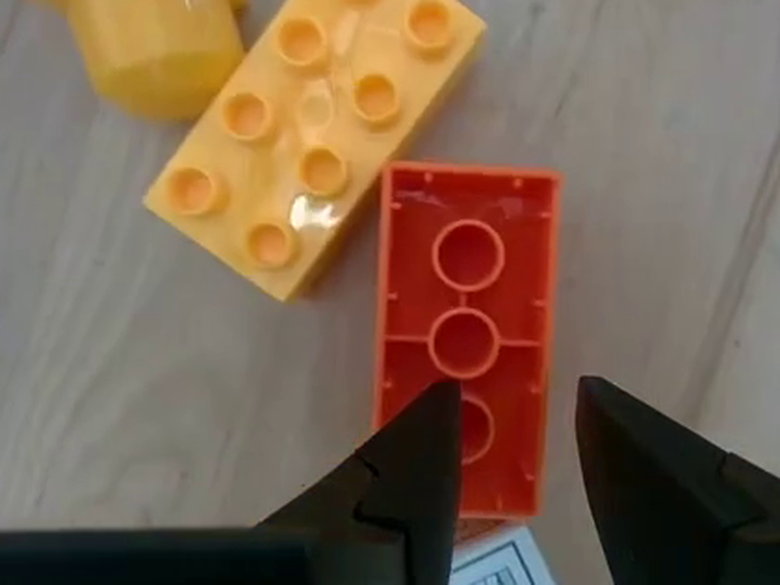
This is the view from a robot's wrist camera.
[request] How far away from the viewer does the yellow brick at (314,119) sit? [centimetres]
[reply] 10.7 cm, roughly.
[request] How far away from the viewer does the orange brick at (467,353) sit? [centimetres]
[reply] 11.0 cm, roughly.
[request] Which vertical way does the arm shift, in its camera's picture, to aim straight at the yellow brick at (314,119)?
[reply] Up, in the camera frame.
